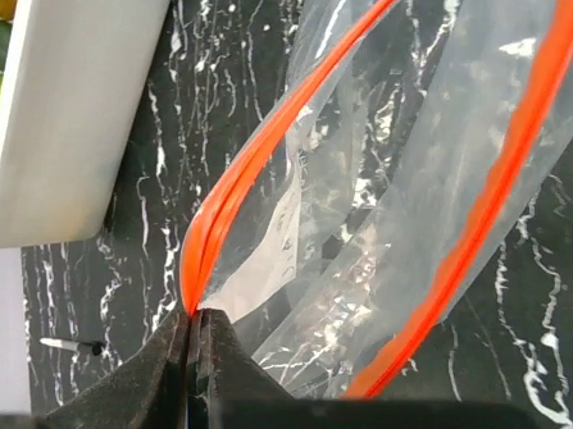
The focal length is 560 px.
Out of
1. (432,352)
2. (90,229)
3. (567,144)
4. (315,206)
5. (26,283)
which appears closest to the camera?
(567,144)

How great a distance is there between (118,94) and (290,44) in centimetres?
18.9

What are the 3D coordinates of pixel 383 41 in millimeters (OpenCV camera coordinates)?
(59, -107, 362)

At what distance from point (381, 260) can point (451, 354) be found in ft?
0.228

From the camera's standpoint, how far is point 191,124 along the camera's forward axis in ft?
1.644

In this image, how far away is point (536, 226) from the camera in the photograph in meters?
0.298

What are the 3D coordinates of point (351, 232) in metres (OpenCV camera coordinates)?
(0.042, 0.012, 0.375)

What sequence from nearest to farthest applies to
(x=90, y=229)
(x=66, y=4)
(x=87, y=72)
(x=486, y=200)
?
(x=486, y=200)
(x=66, y=4)
(x=87, y=72)
(x=90, y=229)

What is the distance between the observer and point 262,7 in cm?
44.2

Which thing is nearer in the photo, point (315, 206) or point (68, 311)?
point (315, 206)

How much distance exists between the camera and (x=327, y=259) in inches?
15.29

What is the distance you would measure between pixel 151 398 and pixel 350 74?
32.8 centimetres

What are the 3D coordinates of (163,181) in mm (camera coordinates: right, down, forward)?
(-119, -32, 529)

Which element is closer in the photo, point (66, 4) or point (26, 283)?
point (66, 4)

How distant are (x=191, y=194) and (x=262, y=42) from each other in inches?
5.67

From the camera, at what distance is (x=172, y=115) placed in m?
0.522

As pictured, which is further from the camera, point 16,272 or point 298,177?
point 16,272

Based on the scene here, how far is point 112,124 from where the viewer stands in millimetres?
531

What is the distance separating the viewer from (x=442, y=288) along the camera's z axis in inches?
13.01

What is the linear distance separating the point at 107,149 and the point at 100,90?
6.5 cm

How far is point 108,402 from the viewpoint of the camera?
0.081 meters

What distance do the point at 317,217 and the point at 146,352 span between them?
292 millimetres

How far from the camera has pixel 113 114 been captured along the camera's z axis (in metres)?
0.527
